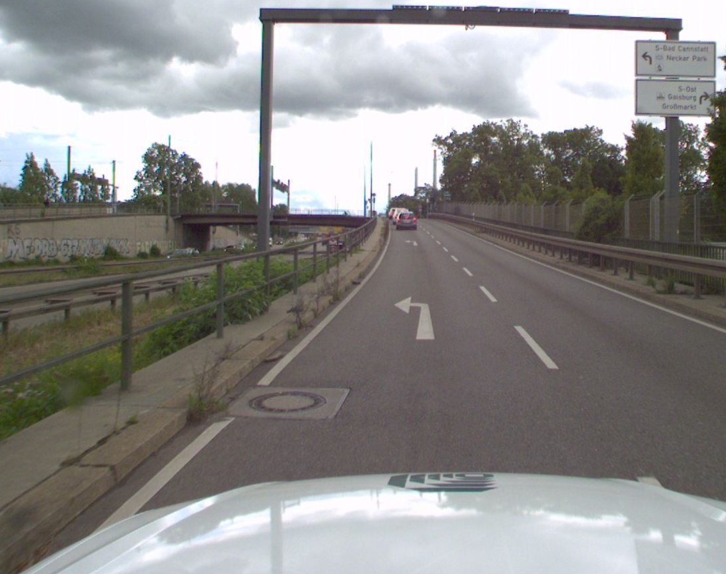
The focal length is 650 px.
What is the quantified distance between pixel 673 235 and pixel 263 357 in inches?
475

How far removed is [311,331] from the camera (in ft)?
31.7

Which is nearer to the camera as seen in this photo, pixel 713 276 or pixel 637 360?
pixel 637 360

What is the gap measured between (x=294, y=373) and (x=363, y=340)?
1.93 m

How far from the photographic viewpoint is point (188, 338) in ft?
32.2

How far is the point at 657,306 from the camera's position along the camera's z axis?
1181cm

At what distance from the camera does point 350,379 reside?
6.77 metres

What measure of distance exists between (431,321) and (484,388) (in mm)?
4177

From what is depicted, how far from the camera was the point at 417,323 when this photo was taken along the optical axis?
1018 centimetres

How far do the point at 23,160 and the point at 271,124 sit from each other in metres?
76.2

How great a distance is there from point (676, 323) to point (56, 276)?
34058 millimetres

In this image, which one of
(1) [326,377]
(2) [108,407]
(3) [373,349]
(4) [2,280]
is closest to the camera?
(2) [108,407]

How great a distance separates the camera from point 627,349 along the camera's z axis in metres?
7.89

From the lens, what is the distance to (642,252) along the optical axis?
14867 millimetres

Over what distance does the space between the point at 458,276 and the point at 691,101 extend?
7.96 metres

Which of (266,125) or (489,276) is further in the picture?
(489,276)

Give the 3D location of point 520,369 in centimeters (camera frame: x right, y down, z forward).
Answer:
(174, 87, 694)

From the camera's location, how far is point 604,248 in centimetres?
1820

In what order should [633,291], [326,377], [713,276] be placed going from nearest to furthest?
[326,377] → [713,276] → [633,291]

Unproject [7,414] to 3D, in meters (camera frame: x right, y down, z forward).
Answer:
(-2.62, 0.92, 5.29)

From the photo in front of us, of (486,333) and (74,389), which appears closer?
(74,389)

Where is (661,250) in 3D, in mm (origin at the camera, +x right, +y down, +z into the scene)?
(7654, -917, 15695)

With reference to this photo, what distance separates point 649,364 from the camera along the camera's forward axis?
22.9 ft
